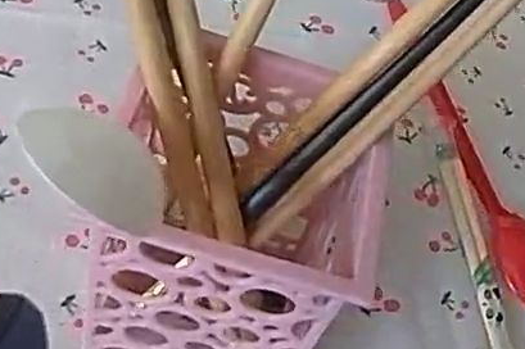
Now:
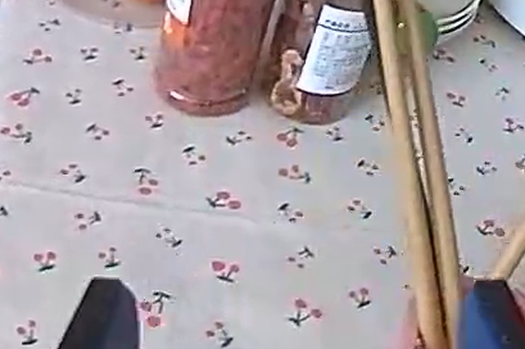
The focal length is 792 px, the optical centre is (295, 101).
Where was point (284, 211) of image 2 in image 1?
[79, 4]
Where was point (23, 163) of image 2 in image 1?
out of view
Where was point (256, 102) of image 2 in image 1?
out of view
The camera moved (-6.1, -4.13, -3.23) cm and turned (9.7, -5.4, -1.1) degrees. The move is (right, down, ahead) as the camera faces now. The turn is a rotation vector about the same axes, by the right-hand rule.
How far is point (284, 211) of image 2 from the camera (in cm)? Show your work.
Same point in image 1: (79, 4)
Lens distortion: too large to triangulate
Depth by eye: about 40.7 cm
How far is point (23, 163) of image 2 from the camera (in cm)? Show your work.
Same point in image 1: out of view, so can't triangulate
Depth by eye: about 38.5 cm
